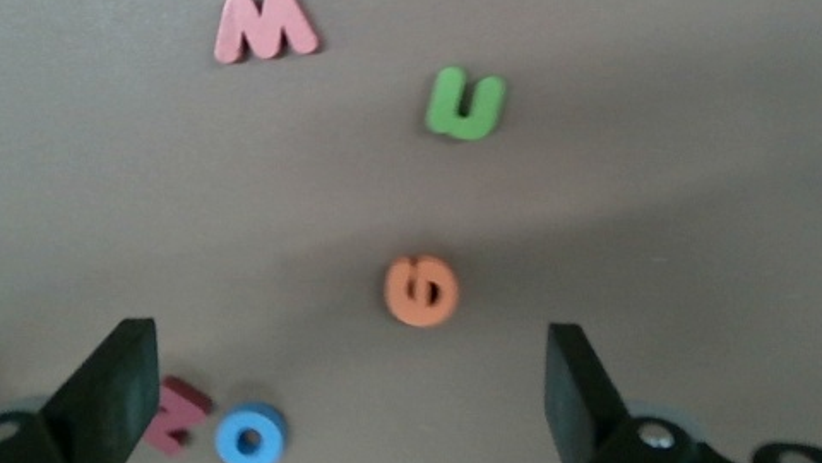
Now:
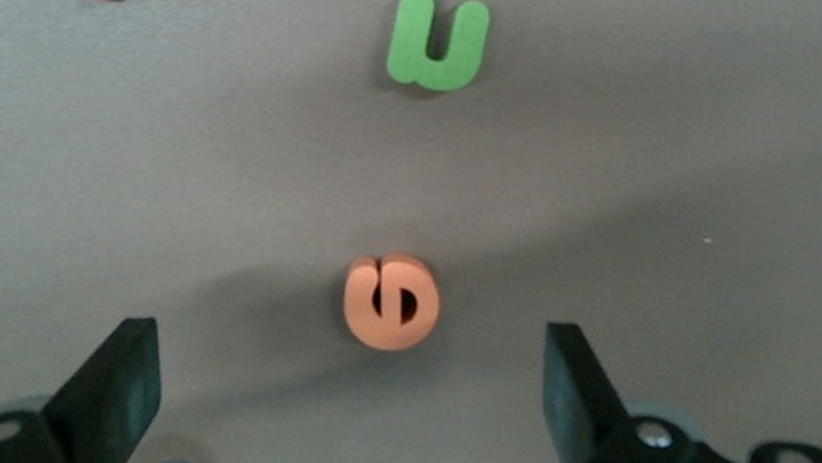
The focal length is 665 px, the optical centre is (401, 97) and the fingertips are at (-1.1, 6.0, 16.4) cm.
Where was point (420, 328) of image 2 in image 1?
[443, 310]
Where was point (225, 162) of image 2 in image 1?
[305, 181]
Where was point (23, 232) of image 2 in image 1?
[154, 223]
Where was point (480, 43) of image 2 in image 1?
[496, 107]
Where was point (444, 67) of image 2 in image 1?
[468, 123]
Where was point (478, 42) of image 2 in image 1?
[494, 106]
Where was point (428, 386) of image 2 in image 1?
[447, 354]
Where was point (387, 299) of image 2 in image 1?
[419, 288]
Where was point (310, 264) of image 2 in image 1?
[362, 258]
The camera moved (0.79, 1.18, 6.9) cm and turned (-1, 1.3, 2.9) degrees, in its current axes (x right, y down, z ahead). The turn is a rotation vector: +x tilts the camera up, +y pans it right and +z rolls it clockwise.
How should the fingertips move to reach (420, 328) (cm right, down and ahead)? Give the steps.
Match in image 1: (443, 310)
Lens distortion: small
Corrected for the turn = (443, 310) rotated by (1, -1.3, -2.9) degrees = (438, 295)
Shift in y = 295 - 328 = -33 px
Pixels from centre = 295 - 97 = 198 px
Depth = (focal length × move down - pixels from centre × move ahead) / shift = (665 × 1.18 - 198 × 6.9) / (-33) = (784.7 - 1366.2) / (-33) = -581.5 / (-33) = 17.6 cm
Right of the camera = (x - centre x) × depth / focal length = (420 - 401) × 17.6 / 665 = 0.5 cm
Down from the camera = (y - centre y) × depth / focal length = (328 - 97) × 17.6 / 665 = 6.1 cm
Offset = (right, down, depth) - fingertips = (0.5, 6.1, 17.6) - (-1.1, 6.0, 16.4) = (1.6, 0.1, 1.2) cm
Between the fingers? maybe
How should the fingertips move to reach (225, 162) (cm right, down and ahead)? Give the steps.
Match in image 1: (305, 181)
Lens distortion: small
Corrected for the turn = (305, 181) rotated by (1, -1.3, -2.9) degrees = (294, 175)
Shift in x = 294 - 225 = 69 px
Pixels from centre = 294 - 401 = -107 px
Depth = (focal length × move right - pixels from centre × move ahead) / shift = (665 × 0.79 - (-107) × 6.9) / 69 = (525.35 - (-738.3)) / 69 = 1263.65 / 69 = 18.3 cm
Right of the camera = (x - centre x) × depth / focal length = (225 - 401) × 18.3 / 665 = -4.8 cm
Down from the camera = (y - centre y) × depth / focal length = (162 - 97) × 18.3 / 665 = 1.8 cm
Offset = (right, down, depth) - fingertips = (-4.8, 1.8, 18.3) - (-1.1, 6.0, 16.4) = (-3.7, -4.2, 1.9) cm
Between the fingers? no
